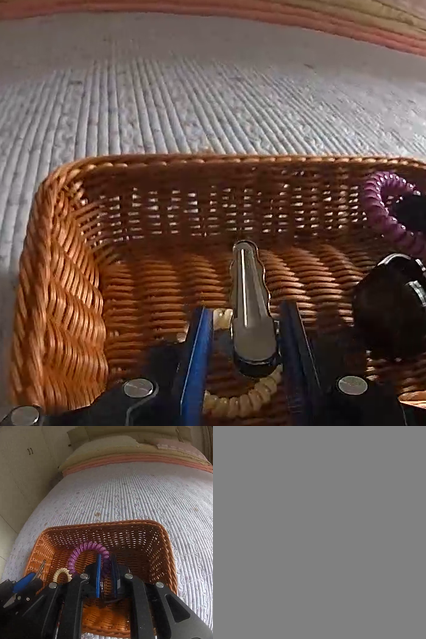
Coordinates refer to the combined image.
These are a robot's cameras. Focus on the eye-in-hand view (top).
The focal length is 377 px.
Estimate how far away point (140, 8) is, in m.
0.816
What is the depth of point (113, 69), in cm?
47.9
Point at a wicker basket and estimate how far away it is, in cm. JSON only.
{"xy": [59, 284], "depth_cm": 15.1}
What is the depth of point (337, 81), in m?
0.624
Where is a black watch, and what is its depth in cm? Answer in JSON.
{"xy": [400, 314], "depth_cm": 17.6}
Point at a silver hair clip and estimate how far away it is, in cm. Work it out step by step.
Pixel: (248, 302)
Edges: (232, 311), (269, 306)
Size in the image = sqrt((269 - 232)^2 + (311 - 306)^2) = 37 px
True size ≈ 1.3 cm
Distance = focal length * true size / size in the image = 377 * 1.3 / 37 = 13.2 cm
